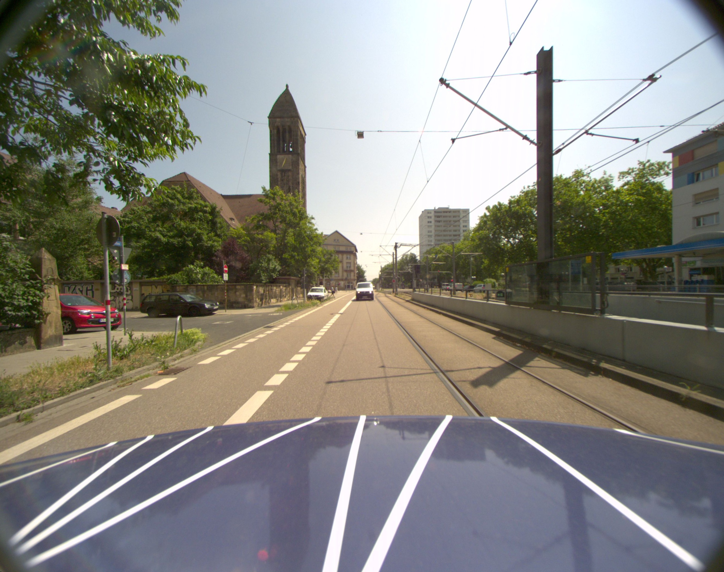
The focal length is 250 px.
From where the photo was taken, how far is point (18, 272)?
20.4 feet

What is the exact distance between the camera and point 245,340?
339 inches

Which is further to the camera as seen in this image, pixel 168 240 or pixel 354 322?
pixel 168 240

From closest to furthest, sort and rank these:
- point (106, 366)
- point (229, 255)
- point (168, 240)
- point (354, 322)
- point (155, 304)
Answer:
point (106, 366), point (354, 322), point (155, 304), point (168, 240), point (229, 255)

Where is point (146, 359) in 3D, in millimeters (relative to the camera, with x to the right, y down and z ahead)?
(-5124, 1670, 6015)

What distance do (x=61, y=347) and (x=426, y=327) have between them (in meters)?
11.2

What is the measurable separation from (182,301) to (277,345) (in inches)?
442

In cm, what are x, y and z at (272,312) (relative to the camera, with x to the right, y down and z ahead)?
(-609, 162, 1700)

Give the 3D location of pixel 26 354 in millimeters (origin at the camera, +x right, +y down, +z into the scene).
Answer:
(-8457, 1645, 6377)

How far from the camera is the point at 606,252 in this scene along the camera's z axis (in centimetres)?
4587

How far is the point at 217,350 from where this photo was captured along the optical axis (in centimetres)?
716

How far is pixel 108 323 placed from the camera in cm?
1012

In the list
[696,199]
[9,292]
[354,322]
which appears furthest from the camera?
[696,199]

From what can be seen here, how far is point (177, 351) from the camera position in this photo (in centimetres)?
664

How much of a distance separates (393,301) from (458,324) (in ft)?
48.1

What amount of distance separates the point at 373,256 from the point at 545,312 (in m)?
32.3

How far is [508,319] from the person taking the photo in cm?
760

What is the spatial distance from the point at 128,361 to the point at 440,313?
11718mm

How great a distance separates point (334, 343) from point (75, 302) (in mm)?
10915

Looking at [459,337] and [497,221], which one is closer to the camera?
[459,337]

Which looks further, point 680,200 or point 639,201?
point 639,201

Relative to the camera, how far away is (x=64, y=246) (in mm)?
24139

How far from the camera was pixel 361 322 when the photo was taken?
11753 mm
